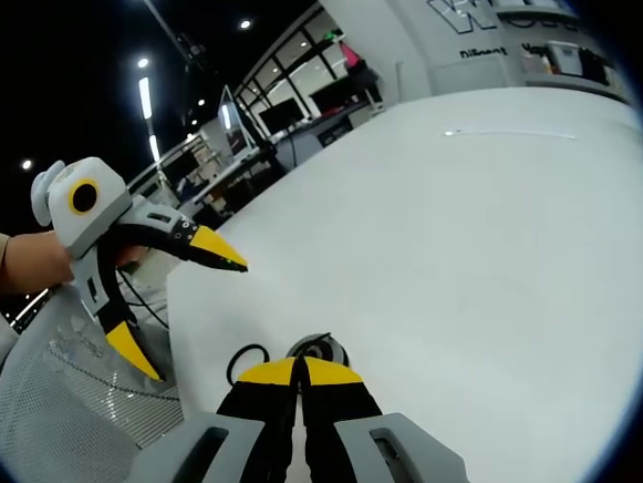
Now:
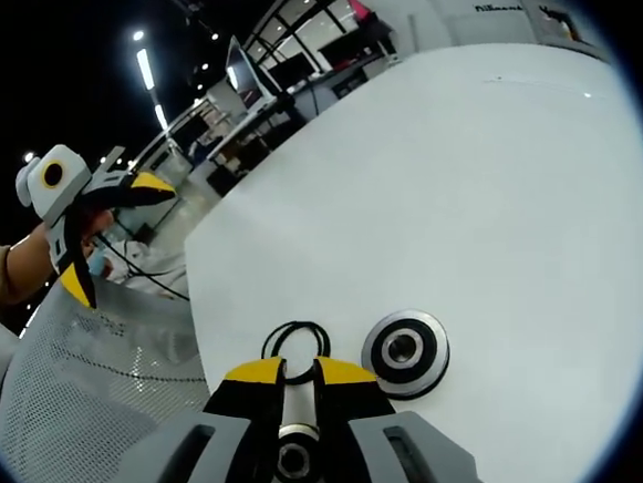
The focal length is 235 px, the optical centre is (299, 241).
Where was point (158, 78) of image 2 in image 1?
[156, 108]
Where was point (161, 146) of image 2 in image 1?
[151, 178]
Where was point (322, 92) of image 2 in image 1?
[307, 140]
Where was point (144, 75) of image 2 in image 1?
[143, 104]
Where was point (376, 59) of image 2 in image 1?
[363, 107]
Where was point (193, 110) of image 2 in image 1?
[185, 145]
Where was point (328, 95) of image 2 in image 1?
[313, 143]
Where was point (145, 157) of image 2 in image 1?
[135, 186]
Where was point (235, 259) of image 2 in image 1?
[209, 298]
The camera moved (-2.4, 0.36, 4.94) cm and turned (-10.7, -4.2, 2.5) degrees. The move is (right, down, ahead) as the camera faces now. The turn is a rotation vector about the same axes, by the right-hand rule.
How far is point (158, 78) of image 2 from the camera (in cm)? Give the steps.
In image 1: (156, 108)
Lens distortion: too large to triangulate
Estimated depth ≈ 235.2 cm
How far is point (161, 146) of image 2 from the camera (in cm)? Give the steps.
In image 1: (151, 178)
Lens distortion: too large to triangulate
Estimated depth ≈ 360.0 cm
